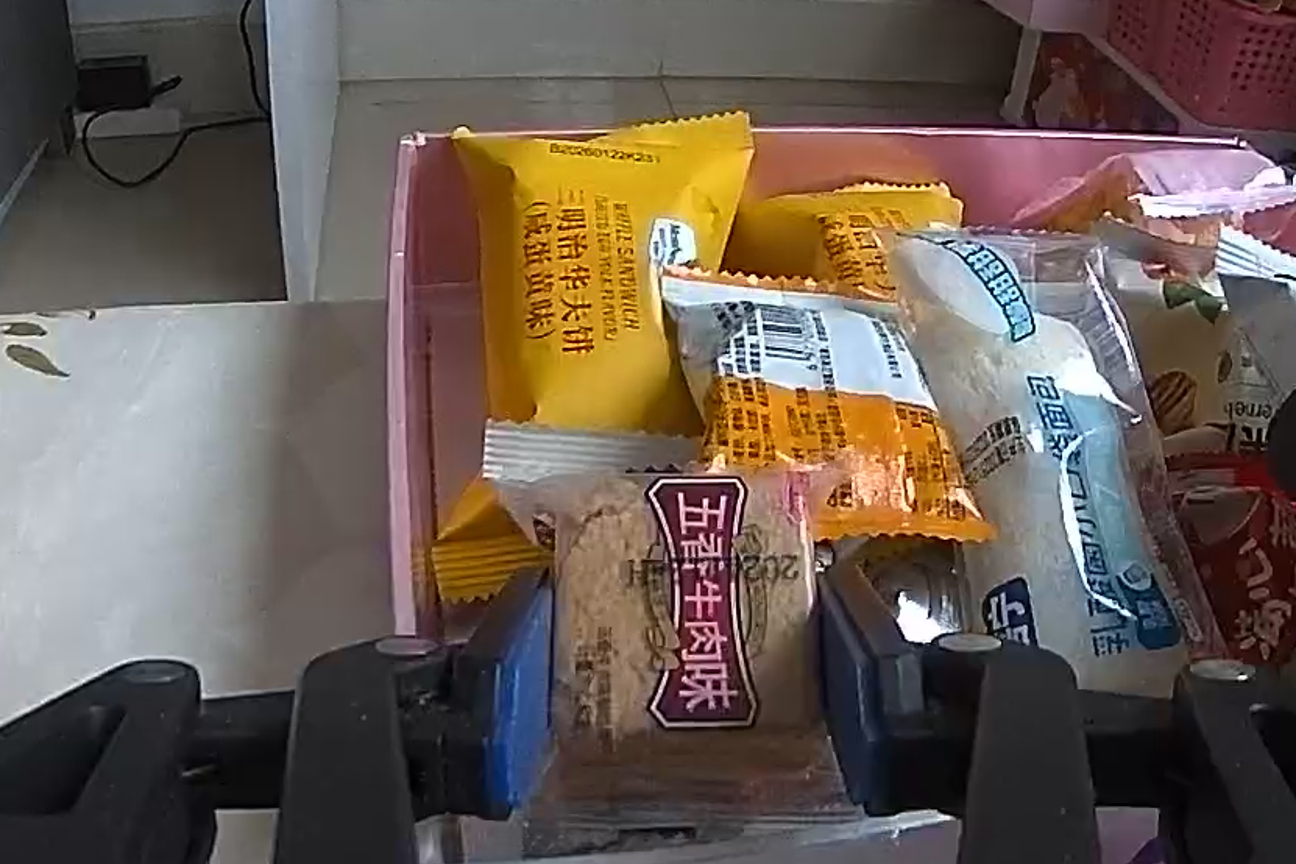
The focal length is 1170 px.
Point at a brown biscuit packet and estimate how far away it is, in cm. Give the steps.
Pixel: (683, 641)
Edge pixels: (680, 473), (695, 819)
Size in the image = sqrt((695 - 680)**2 + (819 - 473)**2) = 346 px
True size ~ 4.5 cm
Depth = focal length * true size / size in the image = 1170 * 4.5 / 346 = 15.2 cm
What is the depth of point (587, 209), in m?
0.237
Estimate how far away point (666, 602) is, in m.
0.143
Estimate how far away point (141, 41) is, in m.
0.950
